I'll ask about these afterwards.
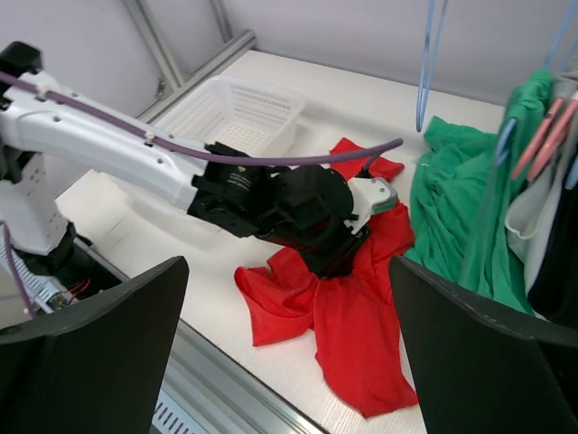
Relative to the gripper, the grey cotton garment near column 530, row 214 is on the right.
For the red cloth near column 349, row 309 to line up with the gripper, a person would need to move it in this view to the left.
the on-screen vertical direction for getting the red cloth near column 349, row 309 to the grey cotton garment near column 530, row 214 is up
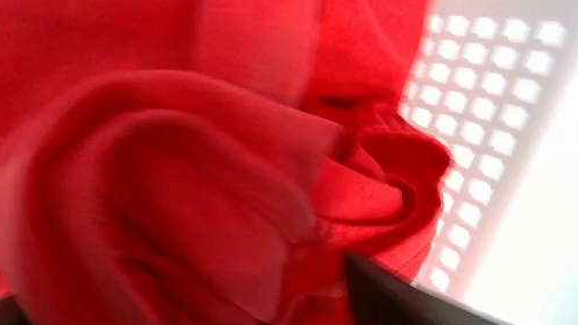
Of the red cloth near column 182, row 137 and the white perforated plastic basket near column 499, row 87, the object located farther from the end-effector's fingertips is the white perforated plastic basket.
